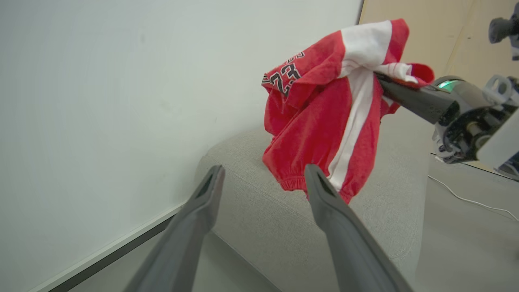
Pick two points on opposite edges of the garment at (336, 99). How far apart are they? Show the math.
Physical size ≈ 11.3 cm
Edges: (282, 63), (378, 128)
Size in pixels = √((378 − 282)² + (128 − 63)²) = 116 px
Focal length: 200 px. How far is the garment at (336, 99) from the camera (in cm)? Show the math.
Distance from the camera = focal length × physical size ÷ size in pixels = 200 × 11.3 ÷ 116 = 19.5 cm
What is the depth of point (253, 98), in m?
0.82
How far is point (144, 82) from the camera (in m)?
0.50
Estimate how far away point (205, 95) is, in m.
0.66
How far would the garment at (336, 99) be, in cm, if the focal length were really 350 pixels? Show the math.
Distance from the camera = focal length × physical size ÷ size in pixels = 350 × 11.3 ÷ 116 = 34.1 cm
